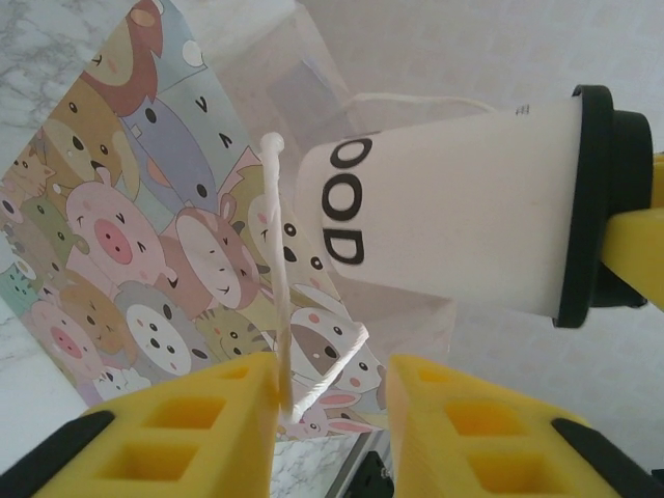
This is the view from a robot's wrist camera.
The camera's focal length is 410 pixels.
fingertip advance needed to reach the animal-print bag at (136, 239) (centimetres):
11
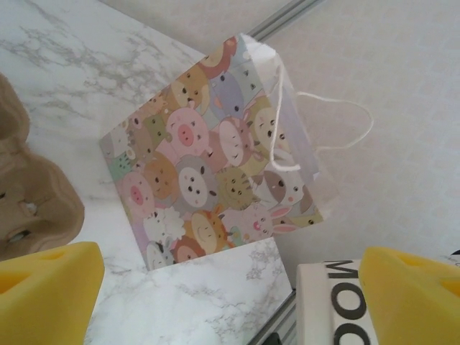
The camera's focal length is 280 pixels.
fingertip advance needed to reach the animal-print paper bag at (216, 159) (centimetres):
22
